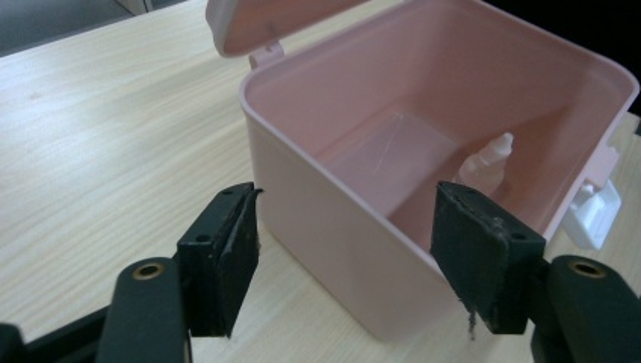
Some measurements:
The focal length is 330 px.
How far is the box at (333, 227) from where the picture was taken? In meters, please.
About 0.169 m.
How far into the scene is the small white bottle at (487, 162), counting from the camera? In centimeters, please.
About 24.2 cm.
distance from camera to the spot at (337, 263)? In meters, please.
About 0.194 m.
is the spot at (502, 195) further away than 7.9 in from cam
Yes.
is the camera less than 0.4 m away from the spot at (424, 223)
Yes.
